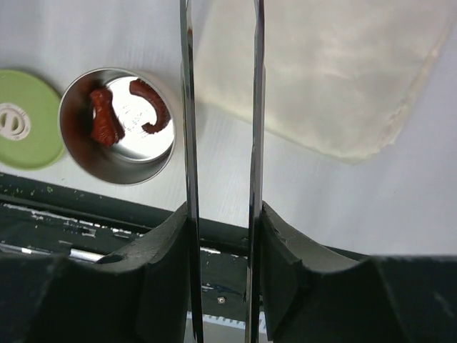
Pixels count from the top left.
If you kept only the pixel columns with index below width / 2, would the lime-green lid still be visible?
yes
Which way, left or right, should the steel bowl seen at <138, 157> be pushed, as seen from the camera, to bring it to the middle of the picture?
right
